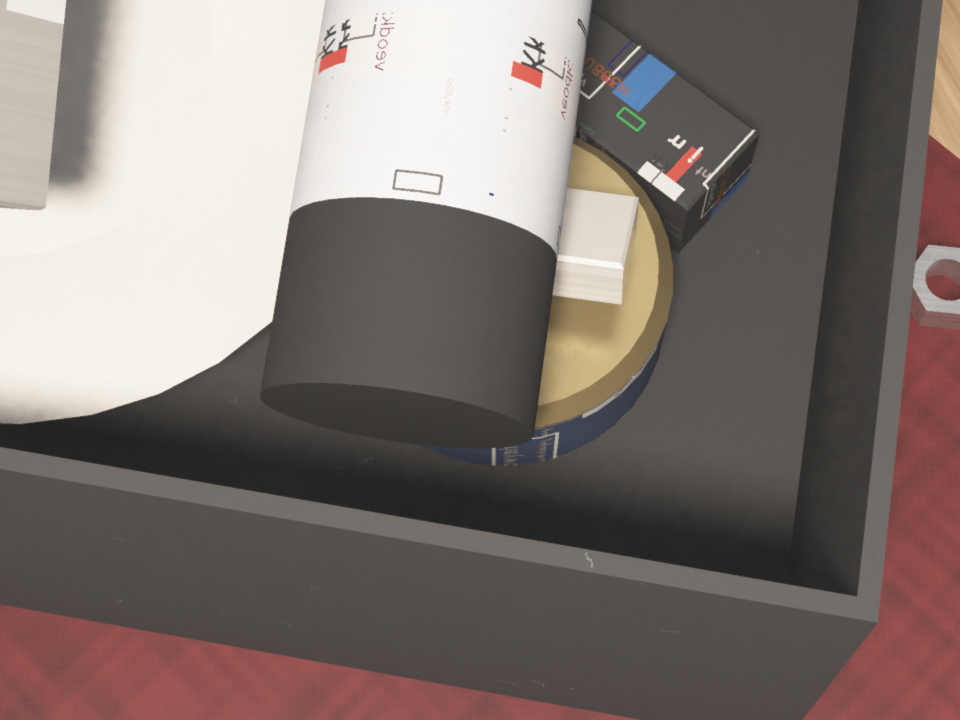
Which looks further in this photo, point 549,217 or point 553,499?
point 553,499

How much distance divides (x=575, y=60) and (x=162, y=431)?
152 mm

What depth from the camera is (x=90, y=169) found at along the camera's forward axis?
476mm

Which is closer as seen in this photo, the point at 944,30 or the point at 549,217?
the point at 549,217

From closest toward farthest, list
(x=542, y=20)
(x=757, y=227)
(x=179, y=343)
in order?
(x=542, y=20), (x=179, y=343), (x=757, y=227)

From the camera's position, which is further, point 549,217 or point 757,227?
point 757,227

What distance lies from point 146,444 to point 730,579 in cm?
19.0

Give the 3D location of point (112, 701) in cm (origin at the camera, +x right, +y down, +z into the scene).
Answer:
(-9.1, 8.4, 46.8)

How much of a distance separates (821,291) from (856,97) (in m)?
0.052

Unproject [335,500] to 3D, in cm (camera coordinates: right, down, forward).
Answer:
(-3.7, 3.6, 48.5)

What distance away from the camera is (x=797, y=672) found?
397 millimetres

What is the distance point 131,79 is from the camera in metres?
0.482

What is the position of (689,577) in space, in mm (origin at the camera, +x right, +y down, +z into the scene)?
(39, 41, 356)

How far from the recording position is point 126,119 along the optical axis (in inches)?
18.92

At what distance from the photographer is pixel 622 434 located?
1.613ft

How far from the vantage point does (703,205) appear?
0.497 meters

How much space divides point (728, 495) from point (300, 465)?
110 mm

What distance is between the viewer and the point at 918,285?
500mm

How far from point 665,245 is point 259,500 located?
0.509ft

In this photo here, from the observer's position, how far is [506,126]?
0.400 metres

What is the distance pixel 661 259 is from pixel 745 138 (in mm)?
46

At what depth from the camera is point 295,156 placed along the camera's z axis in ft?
1.599

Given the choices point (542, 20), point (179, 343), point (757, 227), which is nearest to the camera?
point (542, 20)
